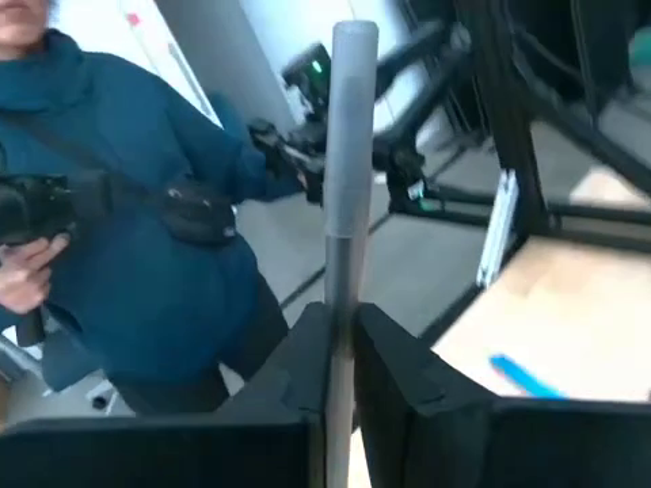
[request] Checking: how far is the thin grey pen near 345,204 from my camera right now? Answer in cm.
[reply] Roughly 9.2 cm.
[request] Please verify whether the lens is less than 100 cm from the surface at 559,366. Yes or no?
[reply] Yes.
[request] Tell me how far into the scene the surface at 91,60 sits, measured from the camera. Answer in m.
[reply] It's 0.583 m away.
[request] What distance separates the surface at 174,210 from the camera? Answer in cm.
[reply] Somewhere near 65.3 cm.
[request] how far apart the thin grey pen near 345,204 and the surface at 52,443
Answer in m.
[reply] About 0.069 m, straight-line.
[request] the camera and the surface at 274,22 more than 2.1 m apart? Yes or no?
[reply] Yes.
